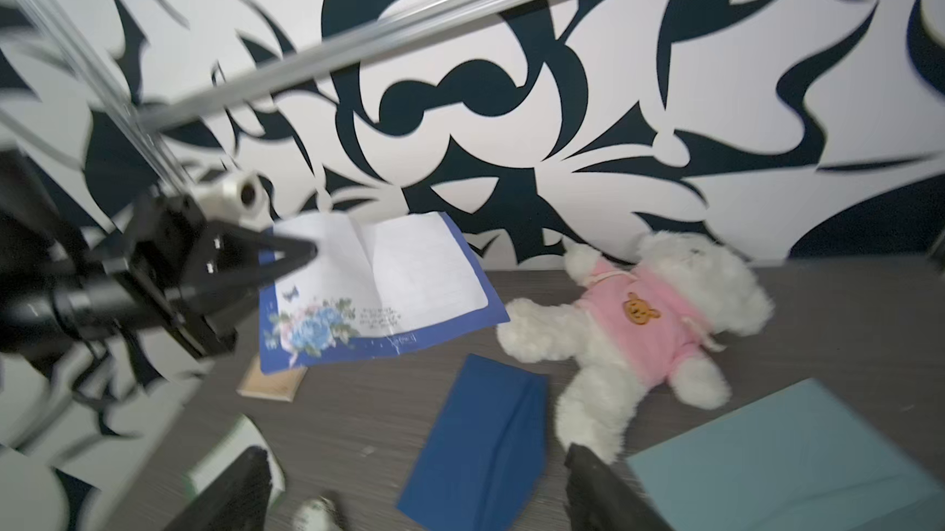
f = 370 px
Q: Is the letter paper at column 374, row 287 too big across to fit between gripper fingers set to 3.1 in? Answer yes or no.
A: Yes
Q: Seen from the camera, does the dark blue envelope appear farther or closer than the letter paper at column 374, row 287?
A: Farther
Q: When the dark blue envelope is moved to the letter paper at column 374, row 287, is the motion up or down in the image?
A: Up
